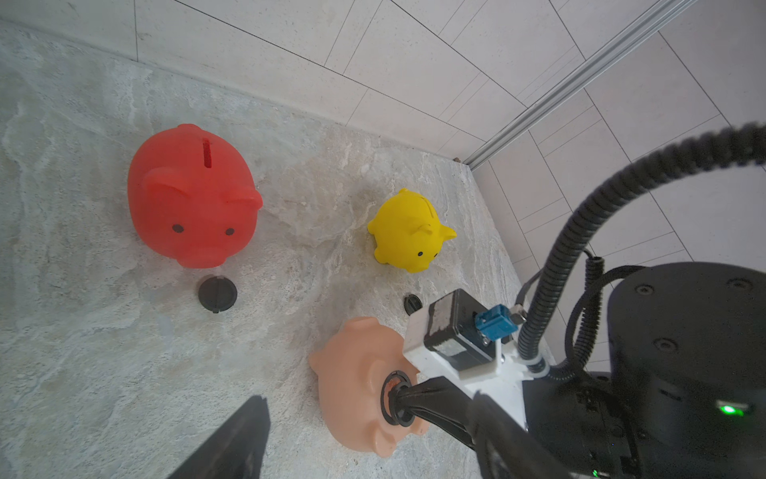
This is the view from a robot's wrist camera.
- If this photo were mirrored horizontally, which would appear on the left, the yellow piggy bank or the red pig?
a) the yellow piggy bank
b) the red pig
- a)
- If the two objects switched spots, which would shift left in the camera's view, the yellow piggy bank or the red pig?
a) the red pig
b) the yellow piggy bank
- b)
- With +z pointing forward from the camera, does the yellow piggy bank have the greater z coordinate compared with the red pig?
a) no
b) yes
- b)
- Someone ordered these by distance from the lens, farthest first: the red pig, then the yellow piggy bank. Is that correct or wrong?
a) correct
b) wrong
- b)
